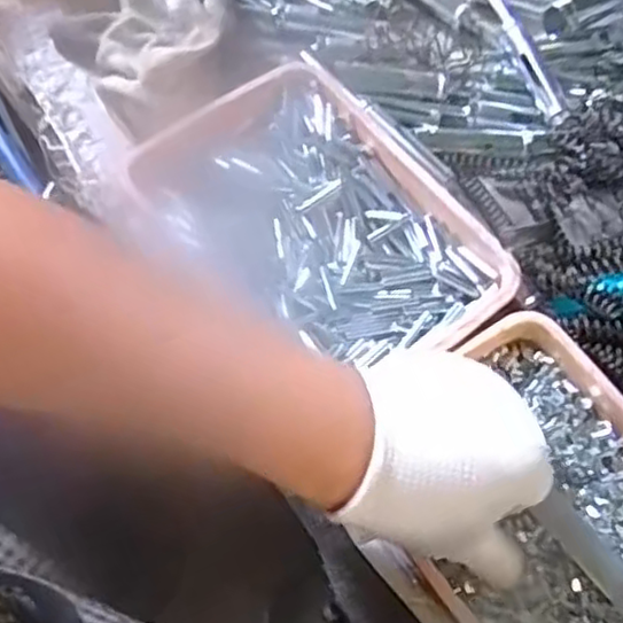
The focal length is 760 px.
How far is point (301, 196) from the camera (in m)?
0.411
